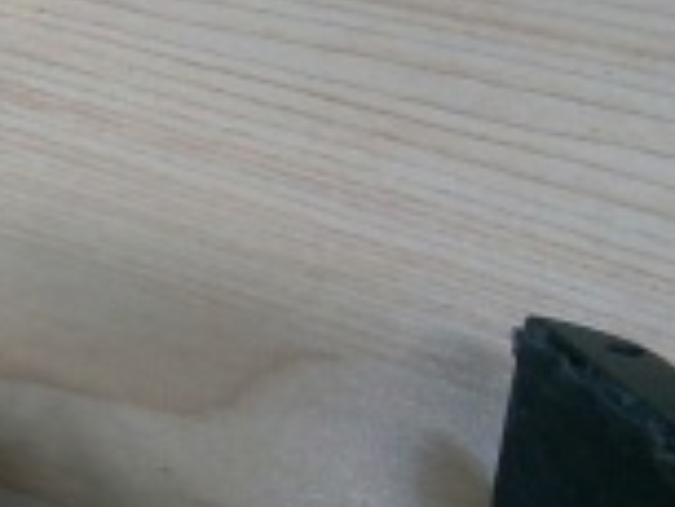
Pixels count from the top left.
Give me the range from the camera to the surface at x=280, y=99.
About 14.2 centimetres.
How far back from the lens is the surface at x=500, y=24?
About 15.7 centimetres.
camera to the surface at x=425, y=482 distance pls
About 11.1 centimetres.
Which has the lower depth value, the surface at x=63, y=394 or the surface at x=68, y=24?
The surface at x=63, y=394.
Judging by depth only, is the surface at x=553, y=425 nearer to the viewer than the surface at x=615, y=72? True or false?
True.
What's the straight distance from the surface at x=63, y=394 over to the surface at x=68, y=24?
About 6.3 centimetres.
